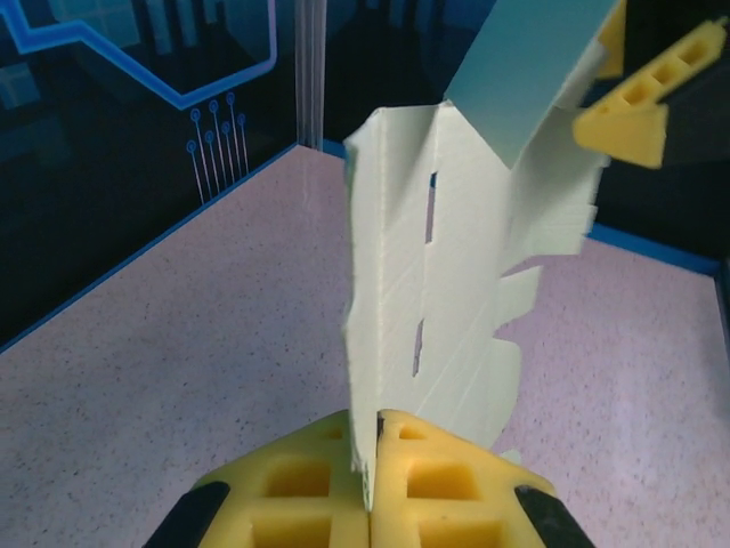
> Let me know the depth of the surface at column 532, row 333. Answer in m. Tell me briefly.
The camera is 0.525 m from the surface at column 532, row 333.
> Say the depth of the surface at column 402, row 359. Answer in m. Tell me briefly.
Roughly 0.121 m from the viewpoint.
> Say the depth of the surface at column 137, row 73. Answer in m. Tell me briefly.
Depth: 0.505 m.
